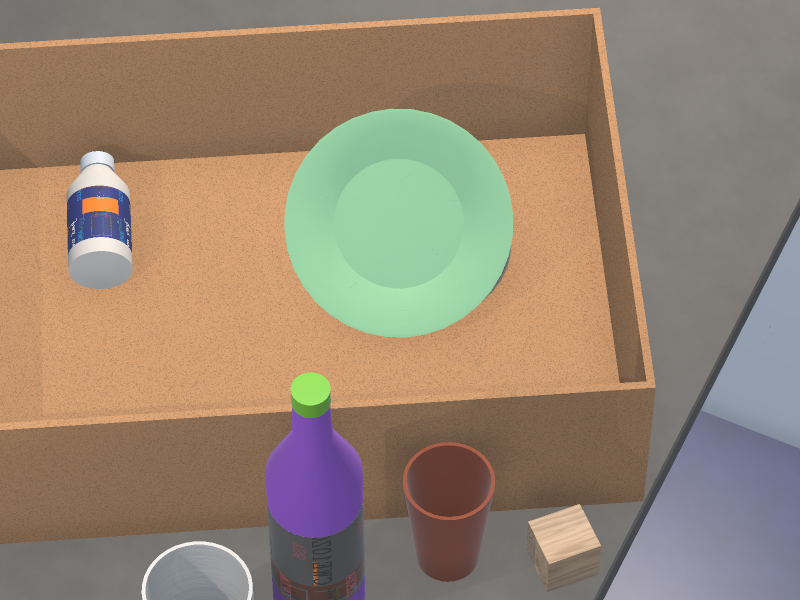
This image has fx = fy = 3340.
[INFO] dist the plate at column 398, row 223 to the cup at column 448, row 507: 0.9 feet
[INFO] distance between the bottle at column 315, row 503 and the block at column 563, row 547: 0.8 feet
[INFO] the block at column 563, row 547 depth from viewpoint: 9.0 feet
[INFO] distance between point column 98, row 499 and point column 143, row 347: 0.7 feet
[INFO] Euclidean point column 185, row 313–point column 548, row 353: 1.0 feet
